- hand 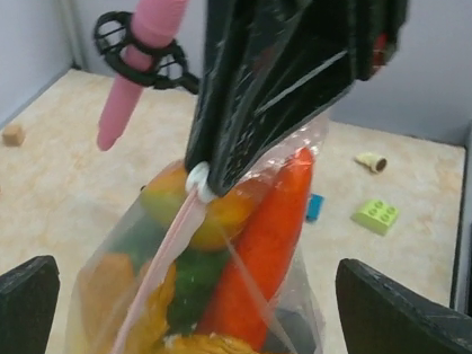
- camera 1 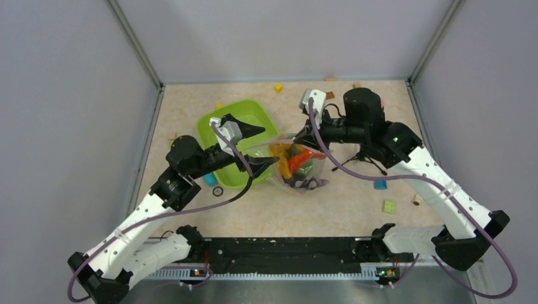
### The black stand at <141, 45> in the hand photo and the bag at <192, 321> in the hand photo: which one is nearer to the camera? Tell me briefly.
Should be the bag.

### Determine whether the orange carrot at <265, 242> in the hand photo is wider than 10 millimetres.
Yes

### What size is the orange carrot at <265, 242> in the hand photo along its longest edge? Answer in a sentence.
I make the orange carrot at <265, 242> in the hand photo about 97 millimetres.

